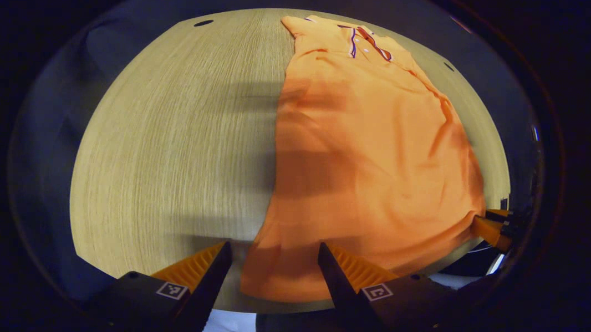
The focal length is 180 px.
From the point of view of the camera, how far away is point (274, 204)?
140 mm

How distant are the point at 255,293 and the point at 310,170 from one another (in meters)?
0.133

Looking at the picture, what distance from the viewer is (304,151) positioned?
0.156 m

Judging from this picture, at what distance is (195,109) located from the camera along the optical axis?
0.166 m

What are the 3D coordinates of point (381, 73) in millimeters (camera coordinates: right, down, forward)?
(138, -162, 217)

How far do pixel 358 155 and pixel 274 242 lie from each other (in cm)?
11.5

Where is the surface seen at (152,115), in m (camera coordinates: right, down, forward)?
(-0.174, -0.077, 0.158)

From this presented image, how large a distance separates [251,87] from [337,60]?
13.4cm

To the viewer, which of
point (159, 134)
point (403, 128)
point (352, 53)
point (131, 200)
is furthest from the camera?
point (352, 53)

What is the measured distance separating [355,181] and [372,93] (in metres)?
0.134

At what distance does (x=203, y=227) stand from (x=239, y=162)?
7.4 cm

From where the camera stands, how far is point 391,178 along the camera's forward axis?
0.157 meters

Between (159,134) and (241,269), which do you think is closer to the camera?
(241,269)

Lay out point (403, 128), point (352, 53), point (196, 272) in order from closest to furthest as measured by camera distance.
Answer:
point (196, 272), point (403, 128), point (352, 53)

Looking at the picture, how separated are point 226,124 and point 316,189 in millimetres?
112

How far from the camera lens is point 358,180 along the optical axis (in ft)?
0.497

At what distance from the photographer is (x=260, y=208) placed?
0.141 metres

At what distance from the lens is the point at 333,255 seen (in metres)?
0.115

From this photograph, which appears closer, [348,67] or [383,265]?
[383,265]

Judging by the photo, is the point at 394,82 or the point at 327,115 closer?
the point at 327,115

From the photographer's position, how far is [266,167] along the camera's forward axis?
0.154 meters

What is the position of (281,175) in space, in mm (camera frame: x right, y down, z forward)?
(-11, 9, 147)

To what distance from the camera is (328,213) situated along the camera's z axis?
139 millimetres
